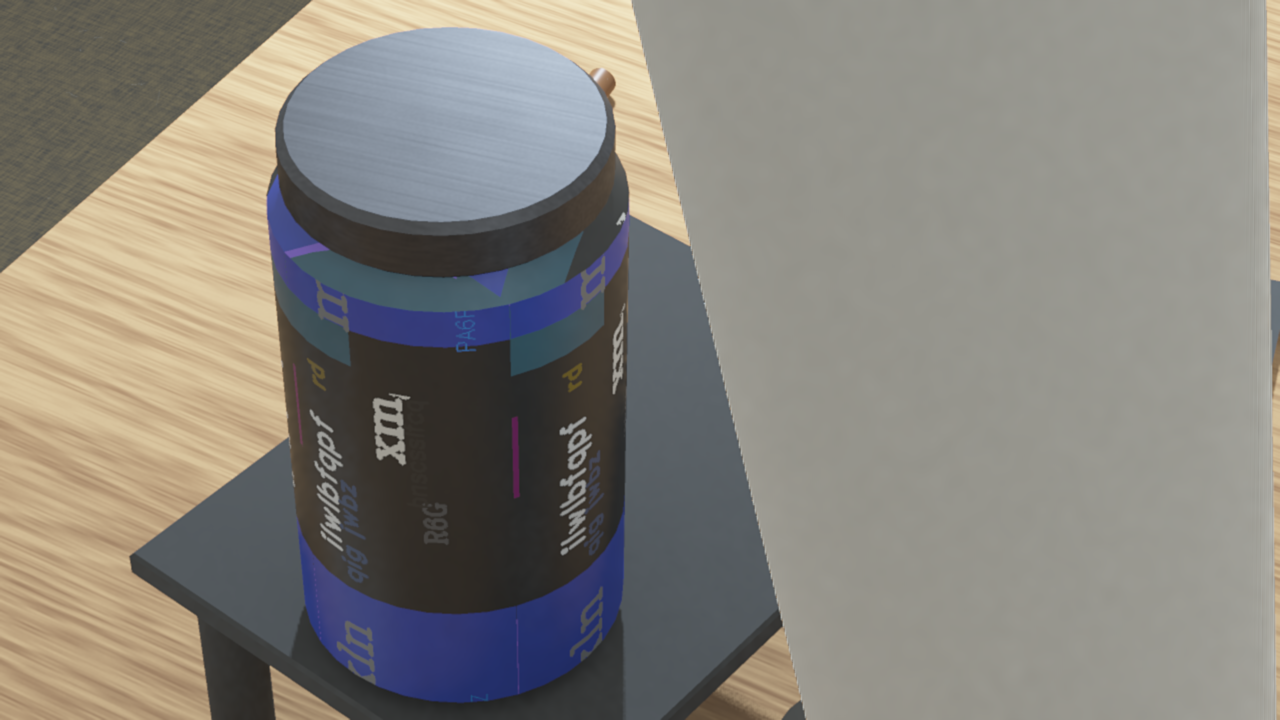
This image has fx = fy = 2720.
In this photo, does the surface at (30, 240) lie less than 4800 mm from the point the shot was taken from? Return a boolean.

true

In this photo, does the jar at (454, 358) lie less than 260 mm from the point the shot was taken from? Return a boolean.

false

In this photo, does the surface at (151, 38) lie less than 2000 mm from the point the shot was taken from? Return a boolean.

false

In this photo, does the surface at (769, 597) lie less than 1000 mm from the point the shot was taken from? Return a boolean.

true

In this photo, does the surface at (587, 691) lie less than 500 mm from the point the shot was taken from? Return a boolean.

false

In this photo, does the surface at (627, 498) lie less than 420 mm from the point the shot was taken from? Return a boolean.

false

